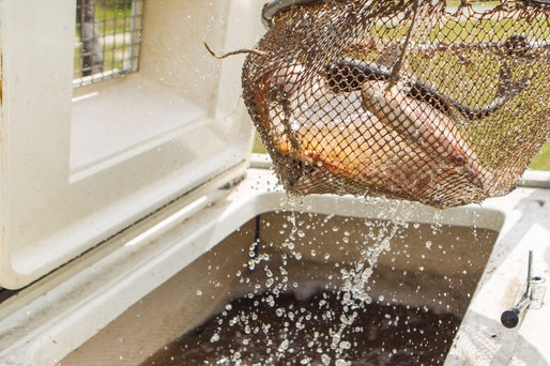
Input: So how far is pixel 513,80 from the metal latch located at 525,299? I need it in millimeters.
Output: Around 333 millimeters.
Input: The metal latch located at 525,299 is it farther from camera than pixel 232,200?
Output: no
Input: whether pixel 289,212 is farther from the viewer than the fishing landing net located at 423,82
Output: yes
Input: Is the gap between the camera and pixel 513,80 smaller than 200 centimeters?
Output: yes
